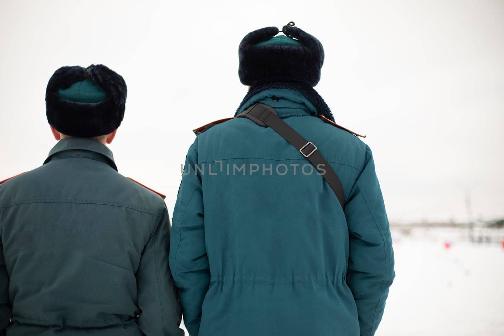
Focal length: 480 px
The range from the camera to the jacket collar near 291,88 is 1.39 m.
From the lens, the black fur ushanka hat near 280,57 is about 1.41 m away.
